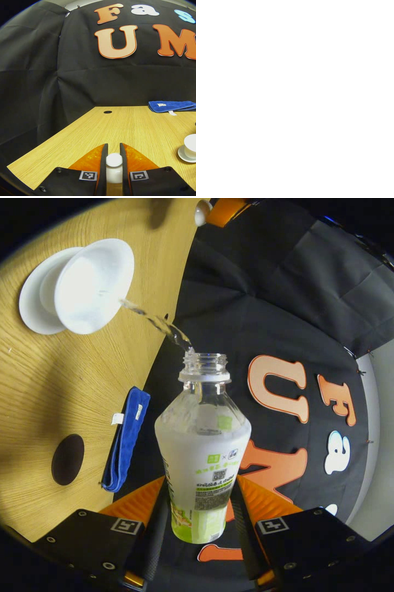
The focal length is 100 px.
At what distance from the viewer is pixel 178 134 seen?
242 millimetres

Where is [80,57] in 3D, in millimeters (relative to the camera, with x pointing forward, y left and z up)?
(681, 138, 340)

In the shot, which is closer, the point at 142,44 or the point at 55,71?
the point at 142,44

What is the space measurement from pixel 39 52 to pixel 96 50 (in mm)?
407

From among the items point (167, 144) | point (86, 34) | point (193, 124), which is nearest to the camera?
point (167, 144)

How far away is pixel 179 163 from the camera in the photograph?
11.9 cm

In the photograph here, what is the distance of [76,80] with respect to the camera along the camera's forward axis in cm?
72.0

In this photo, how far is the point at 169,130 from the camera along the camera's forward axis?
28.9 centimetres

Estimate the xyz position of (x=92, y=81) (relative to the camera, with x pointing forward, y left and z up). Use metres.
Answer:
(0.712, 0.045, 0.138)

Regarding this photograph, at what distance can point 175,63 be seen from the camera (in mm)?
478

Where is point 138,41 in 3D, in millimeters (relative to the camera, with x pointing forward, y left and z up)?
(531, -254, 453)

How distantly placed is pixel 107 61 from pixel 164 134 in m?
0.600

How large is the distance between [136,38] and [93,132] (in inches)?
27.69

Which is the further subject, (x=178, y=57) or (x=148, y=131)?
(x=178, y=57)

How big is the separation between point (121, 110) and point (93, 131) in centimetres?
30.6

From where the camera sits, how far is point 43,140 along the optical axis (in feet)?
1.709

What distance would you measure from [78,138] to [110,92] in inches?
18.12

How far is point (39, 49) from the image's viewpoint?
0.494 m

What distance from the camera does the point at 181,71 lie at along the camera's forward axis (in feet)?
1.552

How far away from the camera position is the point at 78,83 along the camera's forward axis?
727mm

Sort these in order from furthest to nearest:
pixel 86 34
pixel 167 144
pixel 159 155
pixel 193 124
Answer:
pixel 86 34, pixel 193 124, pixel 167 144, pixel 159 155

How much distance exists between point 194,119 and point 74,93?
805mm

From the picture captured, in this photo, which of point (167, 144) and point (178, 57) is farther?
point (178, 57)
